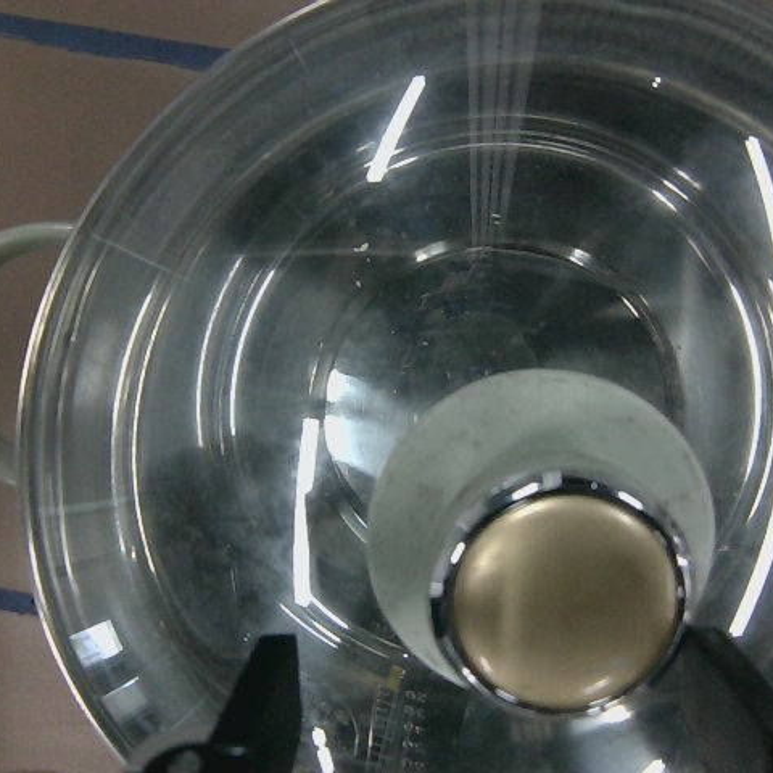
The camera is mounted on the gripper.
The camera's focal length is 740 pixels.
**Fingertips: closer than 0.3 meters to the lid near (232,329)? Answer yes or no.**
yes

